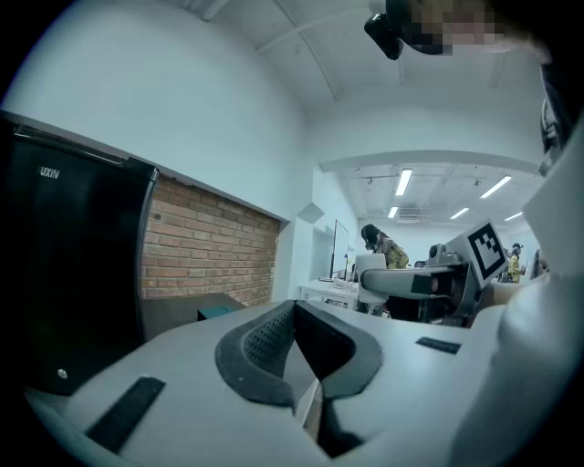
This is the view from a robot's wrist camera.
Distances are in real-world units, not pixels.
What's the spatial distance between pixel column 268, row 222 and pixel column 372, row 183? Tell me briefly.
Roughly 336 cm.
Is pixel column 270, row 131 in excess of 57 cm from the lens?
Yes.
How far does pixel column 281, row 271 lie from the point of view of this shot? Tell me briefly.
Approximately 135 cm.
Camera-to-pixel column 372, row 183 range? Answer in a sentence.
I'd say 333 cm.
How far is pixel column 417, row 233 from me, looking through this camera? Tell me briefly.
419 cm from the camera.
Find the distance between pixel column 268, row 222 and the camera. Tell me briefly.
Close to 131 cm.
